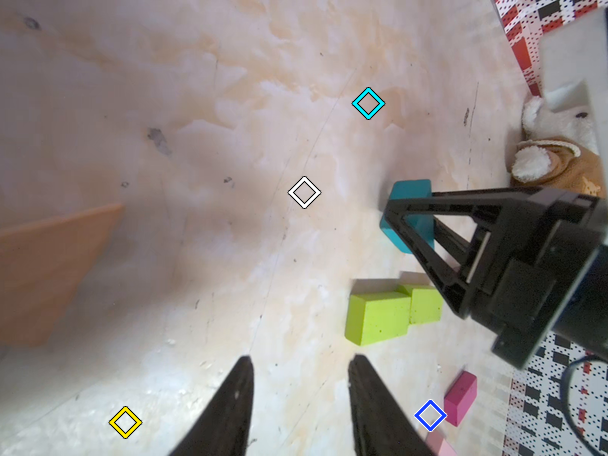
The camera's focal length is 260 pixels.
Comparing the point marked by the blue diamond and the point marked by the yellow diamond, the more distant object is the point marked by the blue diamond.
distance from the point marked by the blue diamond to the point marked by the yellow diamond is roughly 30.7 centimeters
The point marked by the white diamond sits 15.3 centimeters from the camera.
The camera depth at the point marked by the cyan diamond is 18.3 centimeters.
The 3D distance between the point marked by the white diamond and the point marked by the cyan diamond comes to 8.3 centimeters.
